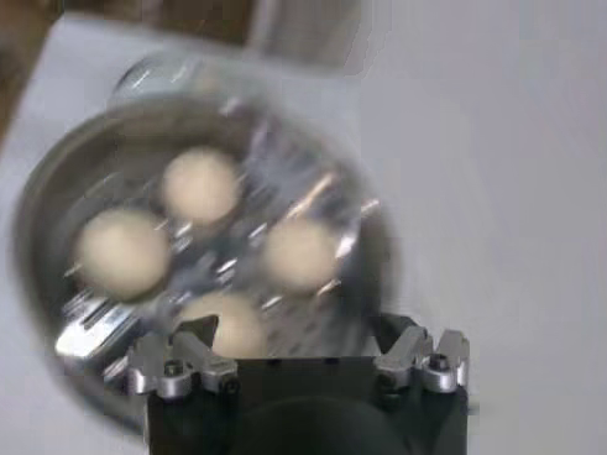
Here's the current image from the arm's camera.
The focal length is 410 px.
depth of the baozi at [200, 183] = 354 millimetres
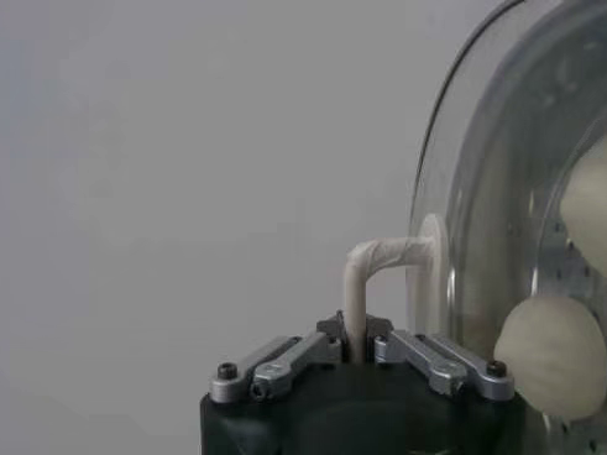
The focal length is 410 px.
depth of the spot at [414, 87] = 494 millimetres
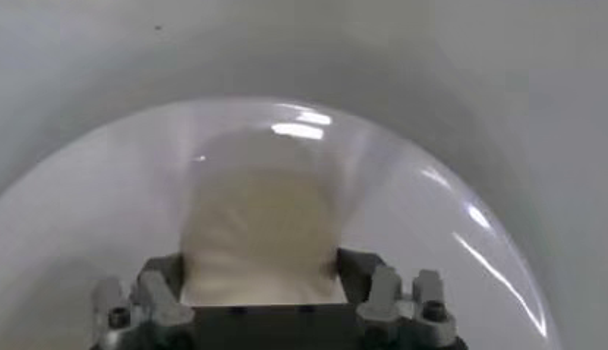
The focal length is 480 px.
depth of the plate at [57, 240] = 173 millimetres
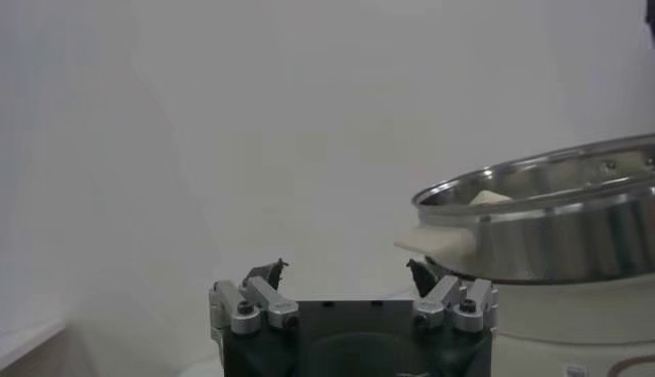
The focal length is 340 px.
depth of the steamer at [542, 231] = 263 millimetres
